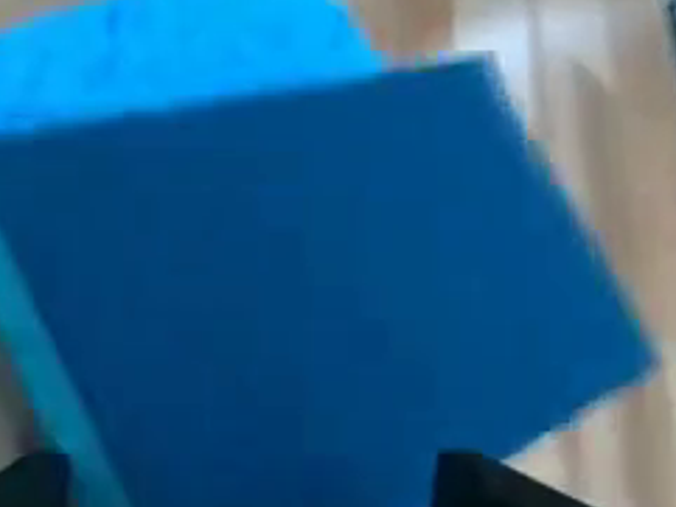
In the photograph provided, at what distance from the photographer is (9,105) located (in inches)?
4.96

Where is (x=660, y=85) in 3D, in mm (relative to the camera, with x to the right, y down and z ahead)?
(121, -64, 385)

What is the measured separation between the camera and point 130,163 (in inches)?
4.67

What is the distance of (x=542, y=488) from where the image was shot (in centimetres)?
9.6

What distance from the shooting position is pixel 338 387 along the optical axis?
4.83 inches

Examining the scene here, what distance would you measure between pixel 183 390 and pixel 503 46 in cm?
20.9

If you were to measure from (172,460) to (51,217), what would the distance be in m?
0.034

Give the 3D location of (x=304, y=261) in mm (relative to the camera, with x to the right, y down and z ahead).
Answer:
(-5, 1, 128)

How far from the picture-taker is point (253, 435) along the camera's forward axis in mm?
113

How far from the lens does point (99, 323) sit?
108 mm

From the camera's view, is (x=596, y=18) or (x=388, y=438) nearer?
(x=388, y=438)

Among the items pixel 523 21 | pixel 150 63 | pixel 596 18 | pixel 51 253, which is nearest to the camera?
pixel 51 253

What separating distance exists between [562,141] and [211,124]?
182 mm

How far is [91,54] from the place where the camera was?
0.141 meters

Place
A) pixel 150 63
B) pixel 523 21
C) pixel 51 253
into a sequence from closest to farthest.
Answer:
pixel 51 253 < pixel 150 63 < pixel 523 21

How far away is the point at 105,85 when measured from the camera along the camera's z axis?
140mm

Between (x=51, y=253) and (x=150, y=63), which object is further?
(x=150, y=63)

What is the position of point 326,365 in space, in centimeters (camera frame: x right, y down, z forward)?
(-0.2, 1.5, 12.3)

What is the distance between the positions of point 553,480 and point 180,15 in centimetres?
12.4

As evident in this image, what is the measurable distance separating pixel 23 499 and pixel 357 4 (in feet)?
0.591

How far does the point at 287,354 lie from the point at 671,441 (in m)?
0.165

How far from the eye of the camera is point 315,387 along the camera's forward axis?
0.121 metres
